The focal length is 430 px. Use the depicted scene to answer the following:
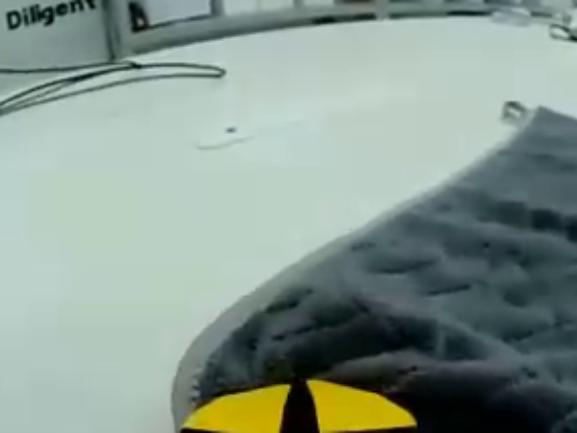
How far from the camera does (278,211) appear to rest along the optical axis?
0.23m

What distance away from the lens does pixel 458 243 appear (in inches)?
6.45

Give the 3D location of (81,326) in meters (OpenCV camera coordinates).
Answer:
(-0.085, 0.046, 0.159)

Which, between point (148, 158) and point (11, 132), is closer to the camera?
point (148, 158)

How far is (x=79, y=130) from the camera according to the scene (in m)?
0.39

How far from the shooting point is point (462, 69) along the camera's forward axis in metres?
0.52

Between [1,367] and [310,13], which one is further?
[310,13]

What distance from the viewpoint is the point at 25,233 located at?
0.22 metres

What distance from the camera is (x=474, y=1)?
2.94 meters

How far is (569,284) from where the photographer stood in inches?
5.36

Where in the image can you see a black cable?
(45, 88)

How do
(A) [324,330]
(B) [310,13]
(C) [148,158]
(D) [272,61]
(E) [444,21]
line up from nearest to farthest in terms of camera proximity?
(A) [324,330] → (C) [148,158] → (D) [272,61] → (E) [444,21] → (B) [310,13]

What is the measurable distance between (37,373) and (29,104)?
0.55m

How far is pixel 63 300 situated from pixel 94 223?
6.8cm

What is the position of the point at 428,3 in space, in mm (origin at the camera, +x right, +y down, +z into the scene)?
(996, -1517, 2675)

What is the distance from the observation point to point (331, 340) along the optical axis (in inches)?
4.80

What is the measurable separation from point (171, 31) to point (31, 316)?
216.9 centimetres

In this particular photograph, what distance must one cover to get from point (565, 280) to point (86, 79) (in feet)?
2.37
